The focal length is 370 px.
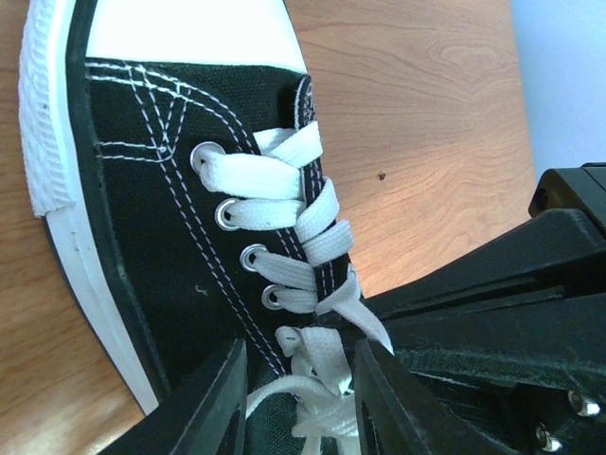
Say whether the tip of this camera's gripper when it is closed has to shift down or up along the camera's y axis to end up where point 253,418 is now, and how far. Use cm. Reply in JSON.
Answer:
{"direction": "down", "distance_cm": 2.2}

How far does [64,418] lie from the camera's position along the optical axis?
10.1 centimetres

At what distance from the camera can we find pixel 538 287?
9.1 centimetres

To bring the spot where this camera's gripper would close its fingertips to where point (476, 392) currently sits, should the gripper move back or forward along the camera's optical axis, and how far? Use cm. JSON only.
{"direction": "forward", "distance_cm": 1.8}

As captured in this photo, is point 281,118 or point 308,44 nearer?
point 281,118

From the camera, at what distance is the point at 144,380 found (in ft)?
0.313

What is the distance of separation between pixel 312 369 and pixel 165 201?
6.3cm

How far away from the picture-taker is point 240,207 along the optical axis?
10.2cm

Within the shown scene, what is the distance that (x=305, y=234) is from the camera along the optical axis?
0.110 m

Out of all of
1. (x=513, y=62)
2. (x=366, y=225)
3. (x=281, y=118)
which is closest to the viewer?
(x=281, y=118)

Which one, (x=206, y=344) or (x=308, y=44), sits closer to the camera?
(x=206, y=344)

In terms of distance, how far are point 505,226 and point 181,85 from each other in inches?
16.66

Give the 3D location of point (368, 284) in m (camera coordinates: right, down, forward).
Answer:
(0.040, 0.032, 0.213)

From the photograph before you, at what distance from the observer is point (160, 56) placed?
0.088 m

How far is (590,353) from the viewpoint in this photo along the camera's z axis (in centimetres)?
7.3

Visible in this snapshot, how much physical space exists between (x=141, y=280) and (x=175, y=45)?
58mm

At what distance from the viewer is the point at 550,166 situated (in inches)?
22.96

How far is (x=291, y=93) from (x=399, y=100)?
167mm

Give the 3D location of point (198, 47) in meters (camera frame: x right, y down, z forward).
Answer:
(-0.026, -0.046, 0.093)

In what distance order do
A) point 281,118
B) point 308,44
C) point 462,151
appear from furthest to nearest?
point 462,151 > point 308,44 > point 281,118

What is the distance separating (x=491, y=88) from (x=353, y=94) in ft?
0.952

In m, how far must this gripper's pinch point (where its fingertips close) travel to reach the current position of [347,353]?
0.012

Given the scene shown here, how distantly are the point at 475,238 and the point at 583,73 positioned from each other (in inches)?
15.07

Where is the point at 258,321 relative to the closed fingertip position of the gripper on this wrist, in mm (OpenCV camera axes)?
(-13, -6, 20)

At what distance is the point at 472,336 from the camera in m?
0.085

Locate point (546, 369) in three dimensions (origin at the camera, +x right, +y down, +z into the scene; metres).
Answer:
(0.051, 0.029, 0.076)

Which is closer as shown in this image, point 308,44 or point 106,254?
point 106,254
